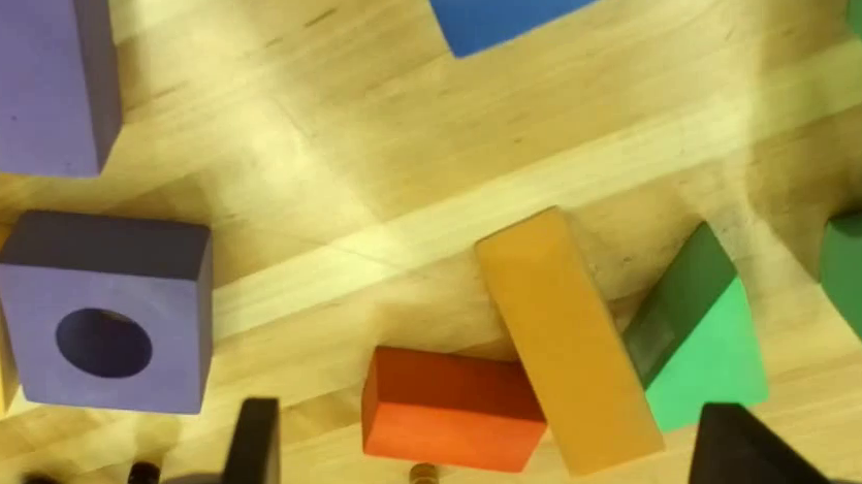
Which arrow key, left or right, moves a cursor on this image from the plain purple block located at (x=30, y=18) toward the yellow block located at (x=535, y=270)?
Right.
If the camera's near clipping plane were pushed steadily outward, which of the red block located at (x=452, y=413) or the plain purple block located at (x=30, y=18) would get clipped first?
The plain purple block.
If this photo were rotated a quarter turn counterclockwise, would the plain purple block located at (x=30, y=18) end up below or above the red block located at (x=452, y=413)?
Below.
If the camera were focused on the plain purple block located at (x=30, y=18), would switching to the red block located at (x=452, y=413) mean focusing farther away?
Yes.
